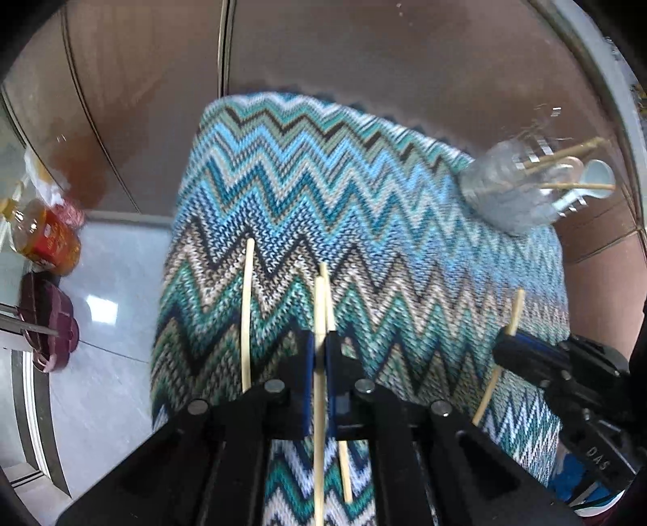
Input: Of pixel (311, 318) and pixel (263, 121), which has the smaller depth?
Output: Pixel (311, 318)
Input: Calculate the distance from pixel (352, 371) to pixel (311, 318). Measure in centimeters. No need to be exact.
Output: Around 9 centimeters
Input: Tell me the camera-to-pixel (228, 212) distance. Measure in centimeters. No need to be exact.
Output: Around 17 centimeters
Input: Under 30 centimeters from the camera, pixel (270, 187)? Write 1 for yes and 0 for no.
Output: 1
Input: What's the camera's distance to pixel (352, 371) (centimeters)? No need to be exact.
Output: Around 9 centimeters
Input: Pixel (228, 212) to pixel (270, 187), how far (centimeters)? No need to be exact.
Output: Around 4 centimeters
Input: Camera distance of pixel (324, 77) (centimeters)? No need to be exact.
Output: Around 23 centimeters
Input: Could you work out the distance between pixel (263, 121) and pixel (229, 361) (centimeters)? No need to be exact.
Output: Around 22 centimeters
